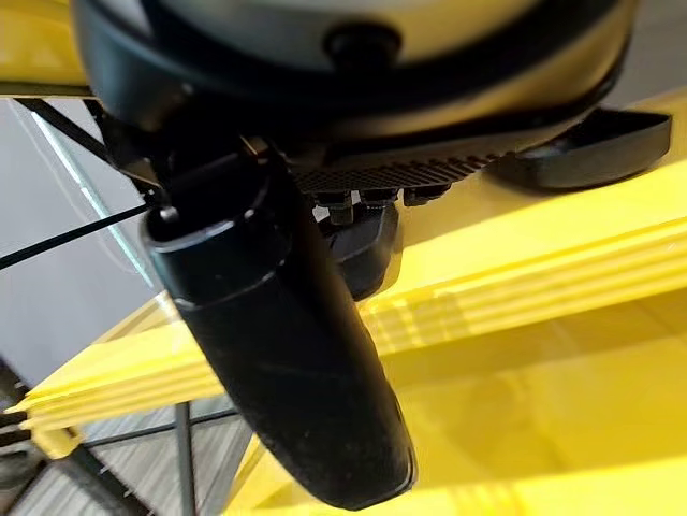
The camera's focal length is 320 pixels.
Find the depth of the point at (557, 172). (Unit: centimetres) Close to 28.5 centimetres.
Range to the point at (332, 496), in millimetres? Somewhere near 79 millimetres.
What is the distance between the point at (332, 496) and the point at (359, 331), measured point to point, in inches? Around 1.8 inches.
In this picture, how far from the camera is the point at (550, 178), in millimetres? The camera is 290 millimetres from the point at (550, 178).
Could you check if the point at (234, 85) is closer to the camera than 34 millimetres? No.
